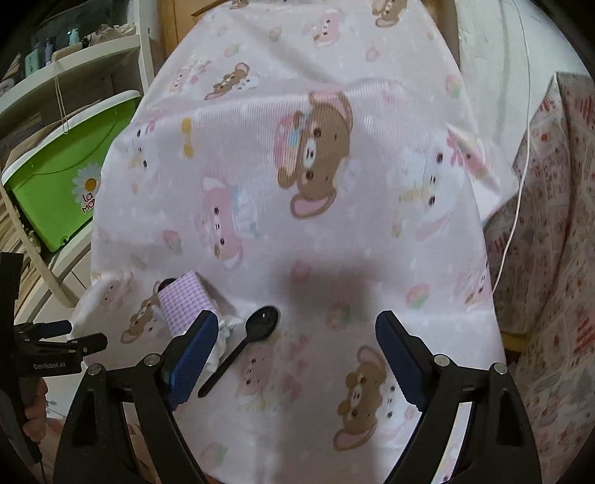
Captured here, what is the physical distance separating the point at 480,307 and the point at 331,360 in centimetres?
17.4

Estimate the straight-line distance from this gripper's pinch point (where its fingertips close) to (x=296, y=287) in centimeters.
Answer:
8.7

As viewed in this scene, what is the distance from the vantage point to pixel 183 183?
18.5cm

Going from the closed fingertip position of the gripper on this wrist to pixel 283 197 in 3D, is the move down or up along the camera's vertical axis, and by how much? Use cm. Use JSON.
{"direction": "up", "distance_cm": 7.6}

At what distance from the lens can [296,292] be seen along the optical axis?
21.9cm

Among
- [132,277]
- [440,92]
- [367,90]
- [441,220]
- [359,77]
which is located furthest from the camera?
[132,277]

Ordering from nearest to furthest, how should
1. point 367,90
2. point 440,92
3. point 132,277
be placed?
1. point 367,90
2. point 440,92
3. point 132,277

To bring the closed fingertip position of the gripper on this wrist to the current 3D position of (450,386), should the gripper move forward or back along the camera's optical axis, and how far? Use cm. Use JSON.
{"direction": "back", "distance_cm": 7.6}

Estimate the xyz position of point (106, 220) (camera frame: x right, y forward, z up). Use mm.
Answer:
(-238, 210, 38)

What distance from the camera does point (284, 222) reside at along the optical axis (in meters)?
0.177

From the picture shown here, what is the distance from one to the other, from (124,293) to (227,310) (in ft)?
0.596

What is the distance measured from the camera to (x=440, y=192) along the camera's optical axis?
5.67 inches

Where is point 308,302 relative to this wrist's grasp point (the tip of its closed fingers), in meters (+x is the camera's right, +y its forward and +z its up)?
(0.010, 0.094, -0.015)

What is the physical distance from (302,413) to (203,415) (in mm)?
88

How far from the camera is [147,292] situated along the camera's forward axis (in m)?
0.262

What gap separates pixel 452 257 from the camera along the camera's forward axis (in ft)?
0.552

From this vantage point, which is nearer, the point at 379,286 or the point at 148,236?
the point at 379,286

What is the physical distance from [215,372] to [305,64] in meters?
0.389

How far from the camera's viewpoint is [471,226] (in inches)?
5.99

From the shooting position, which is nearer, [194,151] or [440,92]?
[194,151]

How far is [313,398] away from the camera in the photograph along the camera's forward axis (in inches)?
6.43

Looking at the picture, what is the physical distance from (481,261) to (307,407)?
204mm

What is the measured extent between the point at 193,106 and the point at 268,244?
5.41 inches

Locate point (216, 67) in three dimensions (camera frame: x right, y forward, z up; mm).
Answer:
(-127, 256, 285)

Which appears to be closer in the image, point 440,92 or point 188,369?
point 188,369

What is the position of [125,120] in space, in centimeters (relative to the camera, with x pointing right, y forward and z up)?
(-45.7, 40.6, 34.6)

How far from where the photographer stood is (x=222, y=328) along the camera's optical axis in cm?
21.1
